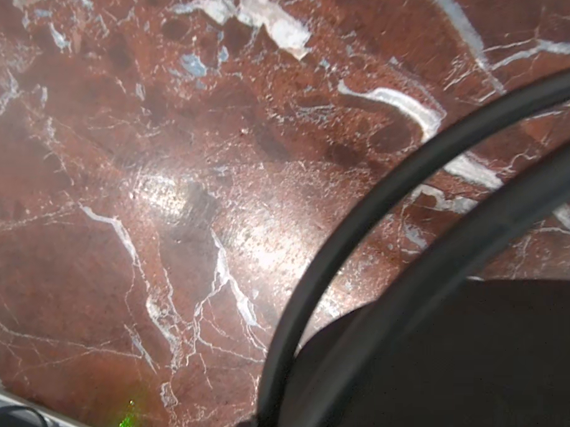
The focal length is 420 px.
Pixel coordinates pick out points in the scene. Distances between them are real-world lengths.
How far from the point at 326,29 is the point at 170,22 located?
0.209 feet

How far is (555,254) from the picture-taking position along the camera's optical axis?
0.673 feet

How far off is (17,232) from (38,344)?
6.4cm

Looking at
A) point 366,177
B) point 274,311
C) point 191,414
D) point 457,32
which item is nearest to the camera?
point 457,32

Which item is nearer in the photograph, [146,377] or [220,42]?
[220,42]

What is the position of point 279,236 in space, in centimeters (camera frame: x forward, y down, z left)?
(20.3, 1.0, 0.3)

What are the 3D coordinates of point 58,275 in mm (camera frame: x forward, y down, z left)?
(212, 30, 117)

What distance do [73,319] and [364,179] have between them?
0.547 ft

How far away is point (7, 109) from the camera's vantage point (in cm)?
18.1

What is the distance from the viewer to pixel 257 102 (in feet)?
0.590

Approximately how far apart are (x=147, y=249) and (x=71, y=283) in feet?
0.152

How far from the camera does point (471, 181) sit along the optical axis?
0.192m

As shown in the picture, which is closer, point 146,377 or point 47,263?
point 47,263

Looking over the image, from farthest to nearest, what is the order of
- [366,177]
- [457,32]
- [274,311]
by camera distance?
[274,311] > [366,177] > [457,32]

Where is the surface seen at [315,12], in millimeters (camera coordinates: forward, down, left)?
(167, -75, -12)

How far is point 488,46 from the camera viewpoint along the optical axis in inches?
6.76

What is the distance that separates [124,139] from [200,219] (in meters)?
0.048

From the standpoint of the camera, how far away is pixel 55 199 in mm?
197

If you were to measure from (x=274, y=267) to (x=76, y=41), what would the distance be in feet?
0.422

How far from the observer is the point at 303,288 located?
0.091m

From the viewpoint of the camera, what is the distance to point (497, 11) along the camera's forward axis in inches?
6.58

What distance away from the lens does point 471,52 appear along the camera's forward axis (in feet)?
0.566

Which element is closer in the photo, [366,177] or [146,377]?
[366,177]
